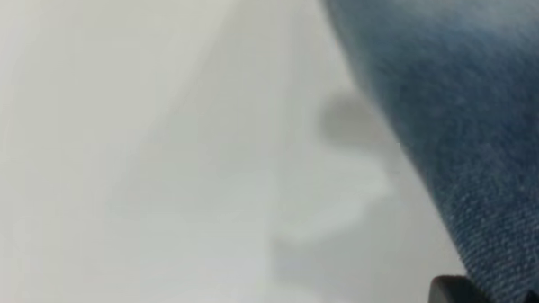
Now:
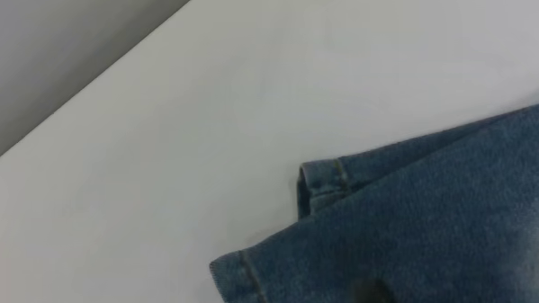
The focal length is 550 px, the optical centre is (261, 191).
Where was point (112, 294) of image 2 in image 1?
out of view
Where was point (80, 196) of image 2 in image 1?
out of view
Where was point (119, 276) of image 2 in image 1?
out of view
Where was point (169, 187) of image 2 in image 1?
out of view
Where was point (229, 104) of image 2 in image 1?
out of view
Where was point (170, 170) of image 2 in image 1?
out of view
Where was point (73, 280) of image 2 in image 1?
out of view
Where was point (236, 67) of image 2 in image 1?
out of view
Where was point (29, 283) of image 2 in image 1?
out of view
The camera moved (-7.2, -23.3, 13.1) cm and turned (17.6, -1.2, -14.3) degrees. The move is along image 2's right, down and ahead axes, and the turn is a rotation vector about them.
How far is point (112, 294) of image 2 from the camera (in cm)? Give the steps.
In image 1: out of view, so can't triangulate
Estimated depth ≈ 28.0 cm
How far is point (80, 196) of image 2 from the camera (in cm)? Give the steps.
In image 1: out of view, so can't triangulate
Estimated depth ≈ 30.3 cm
